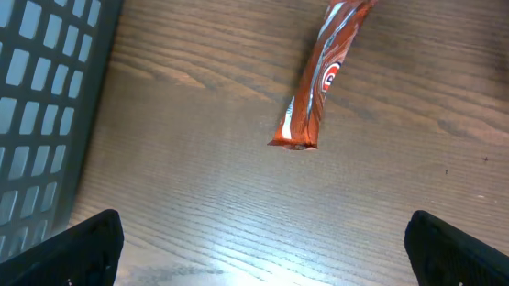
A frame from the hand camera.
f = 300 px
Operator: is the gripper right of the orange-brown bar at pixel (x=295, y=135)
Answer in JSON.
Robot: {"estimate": false}
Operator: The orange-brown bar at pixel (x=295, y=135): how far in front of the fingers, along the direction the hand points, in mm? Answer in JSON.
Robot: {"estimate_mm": 165}
